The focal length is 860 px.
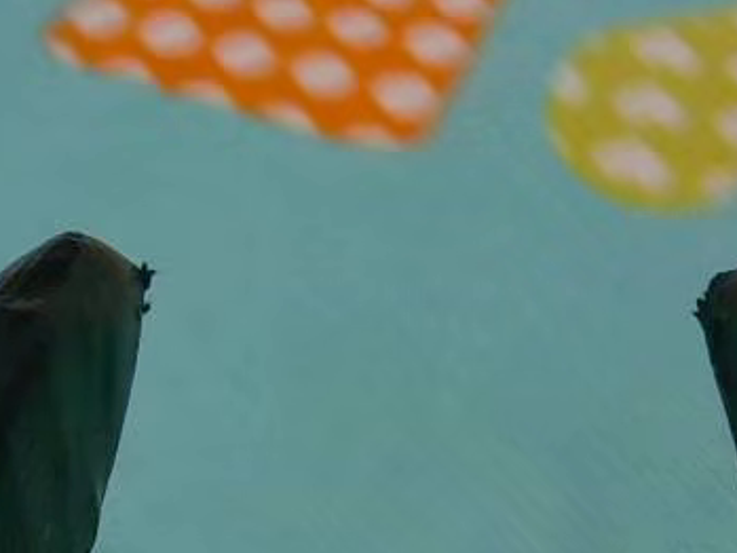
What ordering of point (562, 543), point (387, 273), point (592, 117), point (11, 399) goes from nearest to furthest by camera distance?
point (11, 399), point (562, 543), point (387, 273), point (592, 117)

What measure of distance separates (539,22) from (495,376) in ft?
0.492

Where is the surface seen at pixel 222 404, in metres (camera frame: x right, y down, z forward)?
(-0.033, 0.029, 0.197)

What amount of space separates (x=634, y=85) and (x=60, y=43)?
190mm

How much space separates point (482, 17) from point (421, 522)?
189 mm

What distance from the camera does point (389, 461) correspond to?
0.189m

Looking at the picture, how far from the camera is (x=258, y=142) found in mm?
257

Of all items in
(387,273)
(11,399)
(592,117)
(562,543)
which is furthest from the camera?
(592,117)

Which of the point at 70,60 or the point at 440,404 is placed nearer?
the point at 440,404

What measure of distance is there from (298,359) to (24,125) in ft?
0.399

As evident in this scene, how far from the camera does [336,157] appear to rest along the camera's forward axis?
0.253 metres

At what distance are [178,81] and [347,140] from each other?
0.061 meters

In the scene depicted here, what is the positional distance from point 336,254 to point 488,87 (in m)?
0.086

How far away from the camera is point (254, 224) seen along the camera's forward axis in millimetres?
235

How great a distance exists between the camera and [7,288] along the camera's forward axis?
0.265 feet

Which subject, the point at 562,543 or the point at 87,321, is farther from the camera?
the point at 562,543

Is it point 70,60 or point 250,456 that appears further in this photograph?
point 70,60

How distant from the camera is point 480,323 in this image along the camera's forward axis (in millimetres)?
215

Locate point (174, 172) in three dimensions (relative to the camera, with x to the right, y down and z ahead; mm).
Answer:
(-56, -30, 248)

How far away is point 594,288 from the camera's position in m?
0.224

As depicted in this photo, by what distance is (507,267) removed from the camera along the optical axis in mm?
227

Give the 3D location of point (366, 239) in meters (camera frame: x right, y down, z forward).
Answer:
(-0.001, -0.010, 0.232)

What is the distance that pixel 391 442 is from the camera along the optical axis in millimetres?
192
